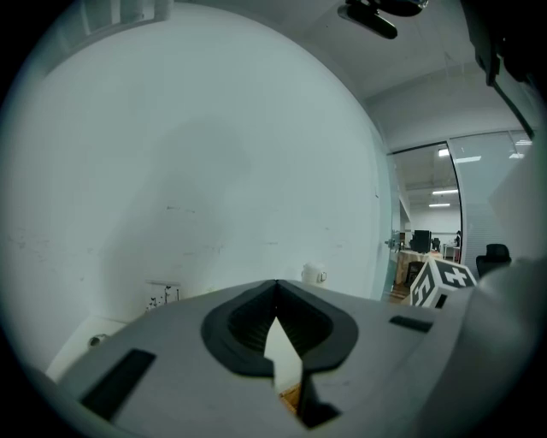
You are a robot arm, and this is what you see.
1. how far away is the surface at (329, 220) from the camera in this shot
Depth: 53.5 centimeters.
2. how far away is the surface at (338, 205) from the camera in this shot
Depth: 57.4 centimeters.
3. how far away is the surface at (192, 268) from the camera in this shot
Depth: 27.0 centimeters.
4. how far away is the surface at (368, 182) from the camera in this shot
Depth: 82.4 centimeters.
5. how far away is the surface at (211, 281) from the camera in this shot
Depth: 29.1 centimeters.
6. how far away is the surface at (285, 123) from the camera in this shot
Depth: 43.0 centimeters.
